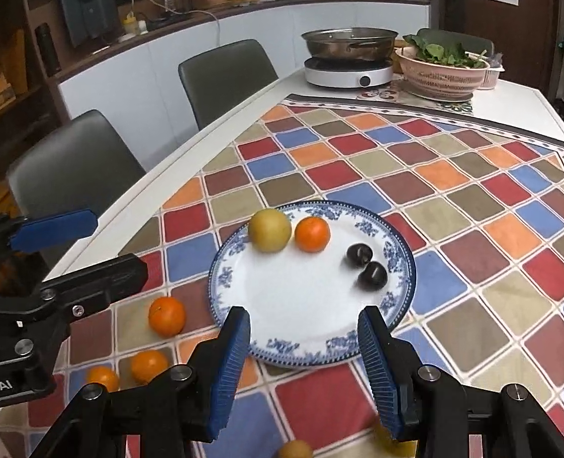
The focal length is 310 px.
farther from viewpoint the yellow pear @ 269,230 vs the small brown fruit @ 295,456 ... the yellow pear
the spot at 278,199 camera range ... 43 centimetres
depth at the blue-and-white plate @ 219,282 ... 32 centimetres
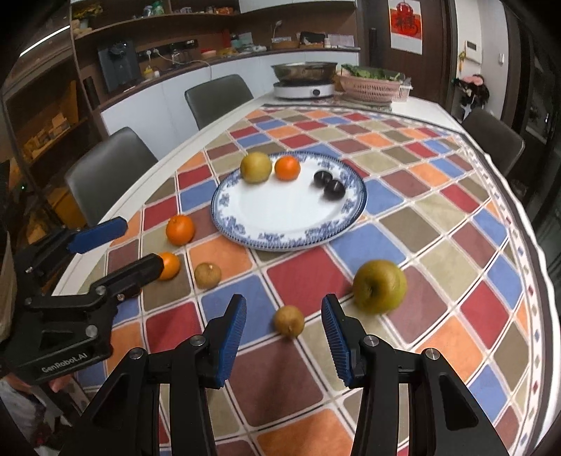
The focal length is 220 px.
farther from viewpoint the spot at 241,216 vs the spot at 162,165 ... the spot at 162,165
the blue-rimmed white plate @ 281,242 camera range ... 23 centimetres
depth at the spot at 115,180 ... 62 centimetres
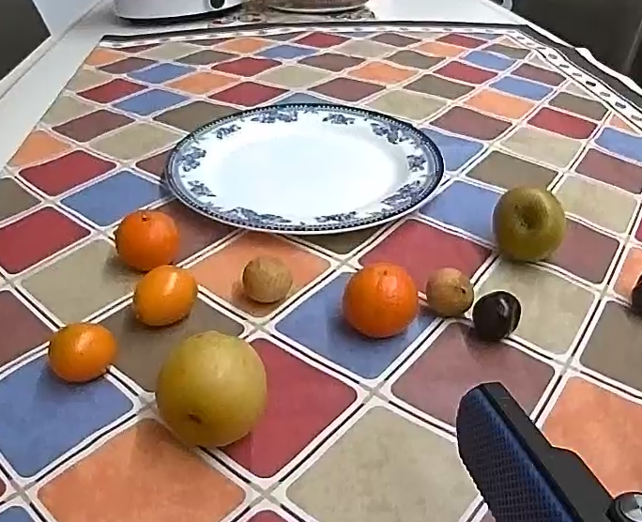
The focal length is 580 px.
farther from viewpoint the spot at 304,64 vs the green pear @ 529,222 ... the spot at 304,64
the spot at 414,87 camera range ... 63 centimetres
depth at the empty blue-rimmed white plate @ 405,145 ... 48 centimetres
